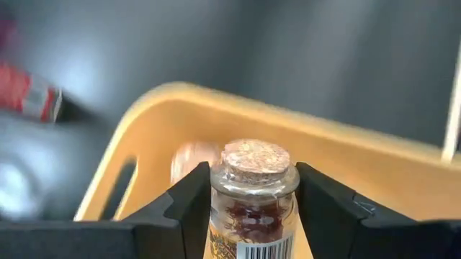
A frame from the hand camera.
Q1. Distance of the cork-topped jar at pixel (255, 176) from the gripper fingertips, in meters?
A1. About 0.023 m.

